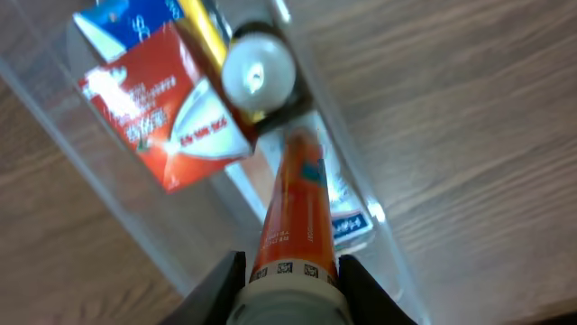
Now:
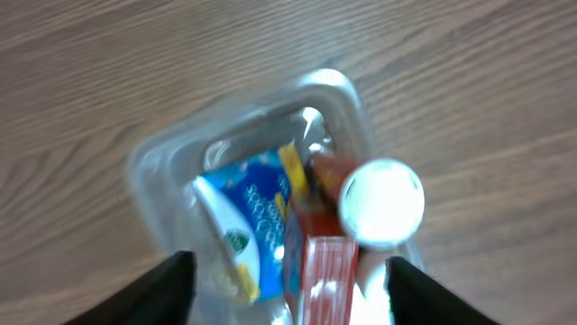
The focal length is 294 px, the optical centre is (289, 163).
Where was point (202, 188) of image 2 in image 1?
[83, 26]
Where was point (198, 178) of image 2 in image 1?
[77, 15]
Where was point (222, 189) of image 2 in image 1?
[105, 25]
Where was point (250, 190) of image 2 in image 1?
[136, 23]
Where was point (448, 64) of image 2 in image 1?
out of view
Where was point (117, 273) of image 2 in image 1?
[47, 154]
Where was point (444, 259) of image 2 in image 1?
[393, 101]
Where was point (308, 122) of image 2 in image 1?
out of view
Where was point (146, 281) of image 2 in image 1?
on the gripper
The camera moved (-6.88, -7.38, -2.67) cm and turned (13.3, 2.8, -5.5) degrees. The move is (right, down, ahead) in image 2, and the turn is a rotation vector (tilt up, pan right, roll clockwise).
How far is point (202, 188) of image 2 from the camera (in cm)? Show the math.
Same point in image 1: (83, 26)
Lens distortion: small
Corrected for the turn = (83, 26) rotated by (-13.3, -2.8, 5.5) degrees = (90, 81)
Parallax in x = 90 - 202 = -112 px
Pixels from centre = 90 - 289 = -199 px
Depth = (focal length * move right - pixels from centre * move ahead) / parallax = (294 * (-6.88) - (-199) * (-2.67)) / (-112) = (-2022.72 - 531.33) / (-112) = -2554.05 / (-112) = 22.8 cm
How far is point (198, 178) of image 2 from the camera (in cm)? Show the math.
Same point in image 1: (77, 15)
Lens distortion: small
Corrected for the turn = (77, 15) rotated by (-13.3, -2.8, 5.5) degrees = (87, 71)
Parallax in x = 87 - 198 = -111 px
Pixels from centre = 87 - 289 = -202 px
Depth = (focal length * move right - pixels from centre * move ahead) / parallax = (294 * (-6.88) - (-202) * (-2.67)) / (-111) = (-2022.72 - 539.34) / (-111) = -2562.06 / (-111) = 23.1 cm
